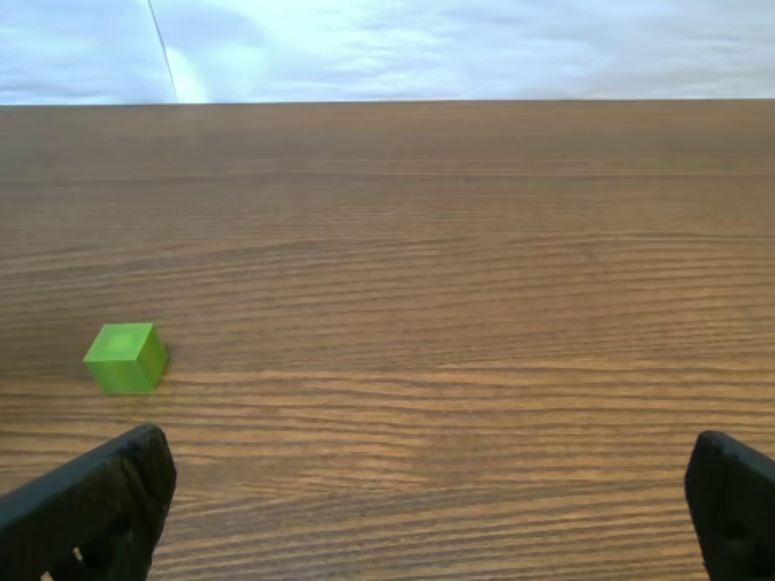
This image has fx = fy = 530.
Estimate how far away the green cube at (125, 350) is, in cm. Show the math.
True size ≈ 3.7 cm
Endpoints: (125, 323), (125, 392)
Size in pixels = 392 - 323 = 69 px
Distance from the camera = focal length · true size / size in pixels = 530 · 3.7 / 69 = 28.4 cm
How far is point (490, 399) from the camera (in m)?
0.276
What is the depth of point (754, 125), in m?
0.542
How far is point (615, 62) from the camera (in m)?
0.568
